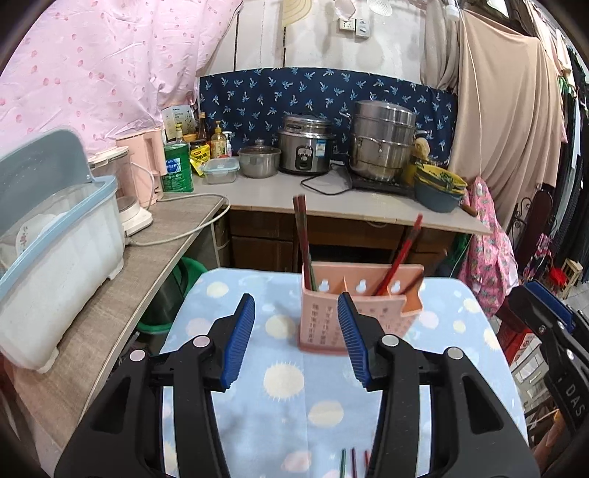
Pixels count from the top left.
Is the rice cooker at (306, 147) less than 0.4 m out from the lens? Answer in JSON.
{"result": false}
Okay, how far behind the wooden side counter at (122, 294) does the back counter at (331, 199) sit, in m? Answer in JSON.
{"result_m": 0.46}
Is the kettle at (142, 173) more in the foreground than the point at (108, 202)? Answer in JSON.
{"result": false}
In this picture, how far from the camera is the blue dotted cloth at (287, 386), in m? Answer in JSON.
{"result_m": 0.29}
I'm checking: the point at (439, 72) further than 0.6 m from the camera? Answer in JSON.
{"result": true}
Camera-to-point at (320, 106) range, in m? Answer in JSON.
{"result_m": 1.03}
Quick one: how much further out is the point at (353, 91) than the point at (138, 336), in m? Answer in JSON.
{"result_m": 0.47}
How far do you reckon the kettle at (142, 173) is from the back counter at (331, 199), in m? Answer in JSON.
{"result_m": 0.64}
